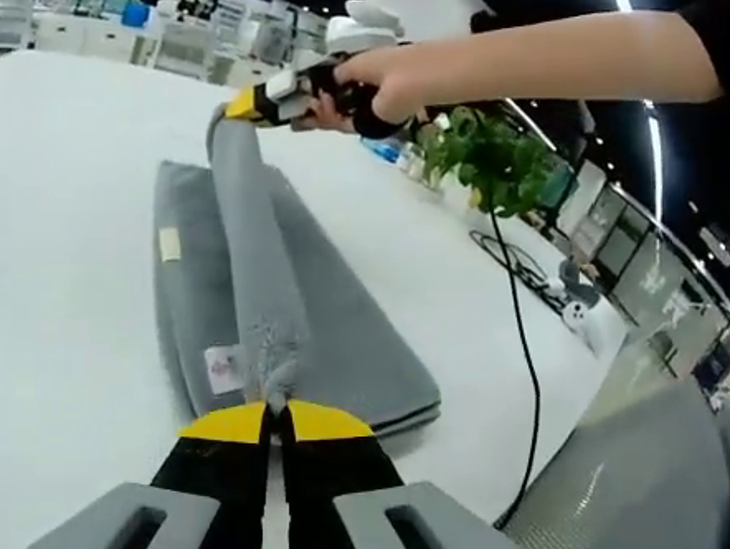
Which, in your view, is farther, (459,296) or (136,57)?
(136,57)

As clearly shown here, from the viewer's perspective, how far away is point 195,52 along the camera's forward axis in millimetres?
2077

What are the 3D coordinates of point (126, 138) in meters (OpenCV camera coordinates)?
(-0.306, -0.177, 0.354)

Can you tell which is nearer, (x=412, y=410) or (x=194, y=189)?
(x=412, y=410)

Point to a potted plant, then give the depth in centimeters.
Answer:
(496, 159), 79.2 centimeters

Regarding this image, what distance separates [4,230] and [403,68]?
33.2 cm

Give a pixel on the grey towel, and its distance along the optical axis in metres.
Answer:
[270, 288], 0.159 metres

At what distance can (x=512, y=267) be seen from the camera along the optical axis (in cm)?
78.1

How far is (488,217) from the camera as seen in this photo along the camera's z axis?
3.782 ft

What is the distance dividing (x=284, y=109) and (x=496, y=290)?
45.4 centimetres

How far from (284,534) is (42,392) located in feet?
0.455

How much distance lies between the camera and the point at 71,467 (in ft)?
0.315

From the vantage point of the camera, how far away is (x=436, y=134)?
35.55 inches

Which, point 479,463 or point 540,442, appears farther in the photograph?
point 540,442

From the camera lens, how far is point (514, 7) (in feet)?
9.708

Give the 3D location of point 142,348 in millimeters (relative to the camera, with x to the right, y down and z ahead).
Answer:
(-125, 46, 169)

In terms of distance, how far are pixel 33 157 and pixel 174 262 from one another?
0.718 feet

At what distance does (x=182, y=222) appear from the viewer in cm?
27.9

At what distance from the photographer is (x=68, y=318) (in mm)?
148
